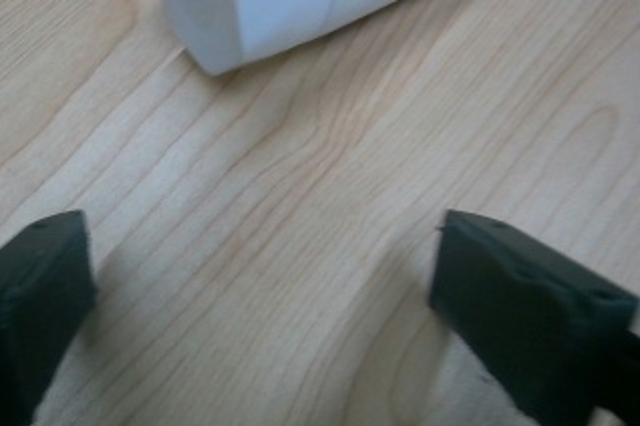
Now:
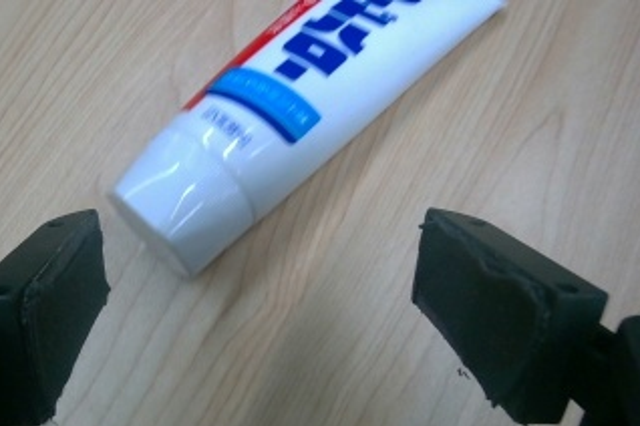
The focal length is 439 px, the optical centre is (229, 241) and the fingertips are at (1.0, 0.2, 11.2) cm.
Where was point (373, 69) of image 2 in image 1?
out of view
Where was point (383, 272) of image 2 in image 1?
[460, 129]
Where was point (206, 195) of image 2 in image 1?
out of view
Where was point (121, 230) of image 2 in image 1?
[153, 38]
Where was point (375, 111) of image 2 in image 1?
out of view
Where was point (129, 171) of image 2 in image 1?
out of view
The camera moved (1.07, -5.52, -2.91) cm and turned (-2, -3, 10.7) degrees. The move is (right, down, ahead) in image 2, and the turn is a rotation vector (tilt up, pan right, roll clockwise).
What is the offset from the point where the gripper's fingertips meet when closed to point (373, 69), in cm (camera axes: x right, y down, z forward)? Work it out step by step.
Same point in image 1: out of view, so can't triangulate
Estimated depth ≈ 13.5 cm
Right of the camera = (x − centre x) × depth / focal length = (373 − 229) × 13.5 / 439 = 4.4 cm
Down from the camera = (y − centre y) × depth / focal length = (69 − 241) × 13.5 / 439 = -5.3 cm
From the fingertips = (right, down, depth) − fingertips = (4.4, -5.3, 13.5) − (1.0, 0.2, 11.2) = (3.4, -5.5, 2.3) cm
Is that point where the fingertips would close? no
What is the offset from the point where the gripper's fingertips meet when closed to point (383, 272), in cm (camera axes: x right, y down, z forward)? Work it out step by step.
Same point in image 1: (460, 129)
Lens distortion: small
With the camera's turn undone = (460, 129) rotated by (2, 3, -10.7) degrees = (465, 64)
Parallax in y = 64 − 272 = -208 px
Pixels from centre = 64 − 241 = -177 px
Depth = (focal length × move down − pixels from centre × move ahead) / parallax = (439 × (-5.52) − (-177) × (-2.91)) / (-208) = (-2423.28 − 515.07) / (-208) = -2938.35 / (-208) = 14.1 cm
Right of the camera = (x − centre x) × depth / focal length = (383 − 229) × 14.1 / 439 = 4.9 cm
Down from the camera = (y − centre y) × depth / focal length = (272 − 241) × 14.1 / 439 = 1.0 cm
From the fingertips = (right, down, depth) − fingertips = (4.9, 1.0, 14.1) − (1.0, 0.2, 11.2) = (3.9, 0.8, 2.9) cm
Is that point where the fingertips would close? no
